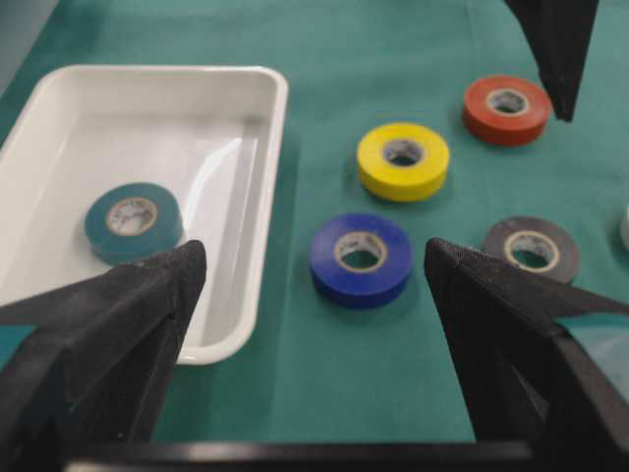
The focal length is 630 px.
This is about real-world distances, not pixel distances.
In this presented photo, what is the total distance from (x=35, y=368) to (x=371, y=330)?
1.162ft

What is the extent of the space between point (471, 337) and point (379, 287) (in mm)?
294

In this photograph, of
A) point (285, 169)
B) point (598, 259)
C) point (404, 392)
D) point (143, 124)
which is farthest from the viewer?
point (143, 124)

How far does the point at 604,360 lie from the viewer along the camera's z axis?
0.090 meters

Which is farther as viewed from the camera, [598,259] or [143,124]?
[143,124]

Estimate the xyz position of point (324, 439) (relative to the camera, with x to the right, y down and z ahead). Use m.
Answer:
(0.012, 0.128, 0.383)

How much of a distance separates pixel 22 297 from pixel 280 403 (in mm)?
210

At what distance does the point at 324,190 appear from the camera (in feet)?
1.693

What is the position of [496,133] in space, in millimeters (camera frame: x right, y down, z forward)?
(163, -84, 535)

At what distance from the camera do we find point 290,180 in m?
0.525

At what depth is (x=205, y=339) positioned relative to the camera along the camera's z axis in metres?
0.428

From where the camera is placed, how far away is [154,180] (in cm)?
53.0

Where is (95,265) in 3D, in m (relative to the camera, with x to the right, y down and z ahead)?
(-0.159, 0.027, 0.472)

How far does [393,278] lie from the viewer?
1.428ft

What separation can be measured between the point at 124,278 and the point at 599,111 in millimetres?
546

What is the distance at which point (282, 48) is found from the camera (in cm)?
64.6

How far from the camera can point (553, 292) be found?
0.115 metres

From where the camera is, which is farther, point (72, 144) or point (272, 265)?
point (72, 144)

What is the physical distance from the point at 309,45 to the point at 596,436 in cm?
60.3

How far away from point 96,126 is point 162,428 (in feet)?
1.010

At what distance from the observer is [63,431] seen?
0.090 m

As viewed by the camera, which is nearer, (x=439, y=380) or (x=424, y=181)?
(x=439, y=380)

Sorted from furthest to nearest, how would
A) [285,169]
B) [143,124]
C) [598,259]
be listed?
[143,124] → [285,169] → [598,259]
